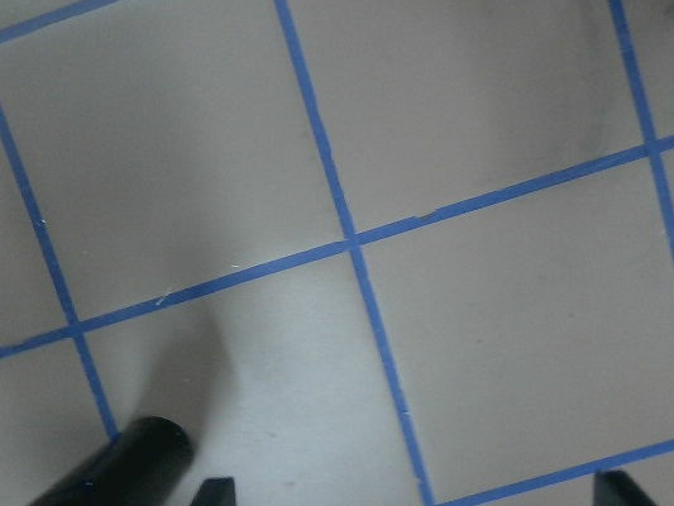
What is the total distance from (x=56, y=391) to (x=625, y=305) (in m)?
0.477

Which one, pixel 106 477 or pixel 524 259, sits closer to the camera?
pixel 106 477

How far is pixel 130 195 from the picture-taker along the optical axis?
0.482 metres

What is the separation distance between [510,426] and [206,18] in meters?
0.407

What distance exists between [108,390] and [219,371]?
0.097 metres

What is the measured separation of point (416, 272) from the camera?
468 mm

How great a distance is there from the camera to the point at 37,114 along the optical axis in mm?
483

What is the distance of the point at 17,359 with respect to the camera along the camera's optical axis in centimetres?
50.5

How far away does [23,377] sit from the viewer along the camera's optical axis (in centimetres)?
50.7

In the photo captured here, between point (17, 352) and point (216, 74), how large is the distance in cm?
28.6

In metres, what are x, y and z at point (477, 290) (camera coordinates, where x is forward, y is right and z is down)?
(0.465, 0.113, 0.030)

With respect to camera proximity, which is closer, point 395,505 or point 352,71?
point 352,71

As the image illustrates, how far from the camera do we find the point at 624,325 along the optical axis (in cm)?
45.8

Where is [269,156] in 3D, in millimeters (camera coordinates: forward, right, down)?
(469, -53, -77)

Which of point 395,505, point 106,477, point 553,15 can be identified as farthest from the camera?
point 395,505

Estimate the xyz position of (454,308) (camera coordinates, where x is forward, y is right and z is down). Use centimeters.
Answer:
(46.8, 9.5, 4.5)

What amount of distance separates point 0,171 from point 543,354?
0.465 metres

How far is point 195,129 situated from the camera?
18.60 inches

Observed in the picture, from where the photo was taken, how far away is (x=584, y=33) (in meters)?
0.439

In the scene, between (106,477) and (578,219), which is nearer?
(106,477)

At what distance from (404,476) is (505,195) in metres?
0.248

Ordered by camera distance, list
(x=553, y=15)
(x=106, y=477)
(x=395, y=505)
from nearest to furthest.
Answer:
(x=106, y=477) → (x=553, y=15) → (x=395, y=505)

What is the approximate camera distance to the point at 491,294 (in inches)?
18.28
